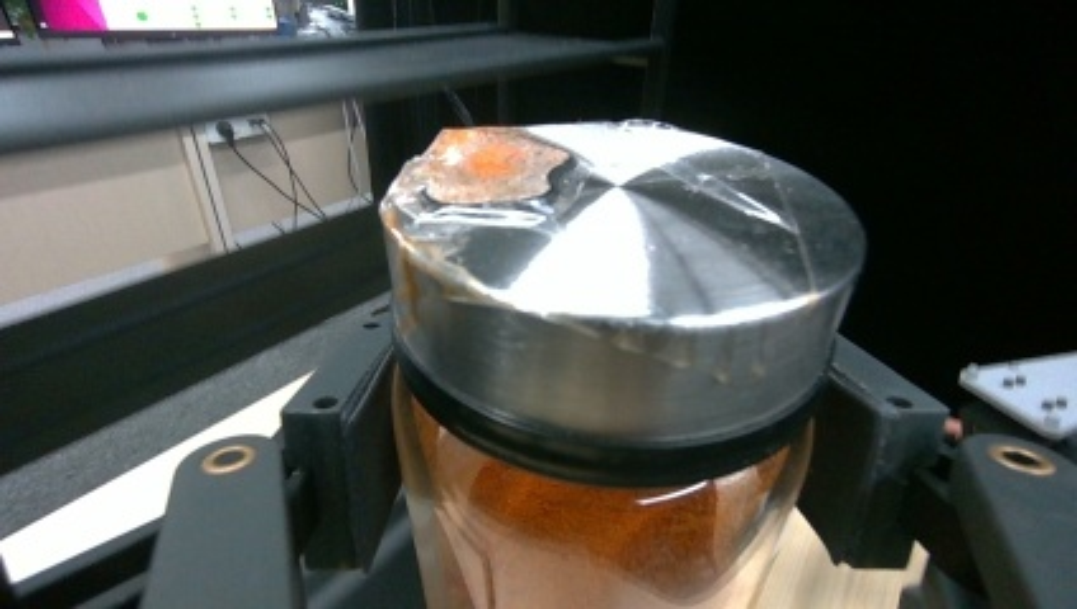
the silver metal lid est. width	5.3 centimetres
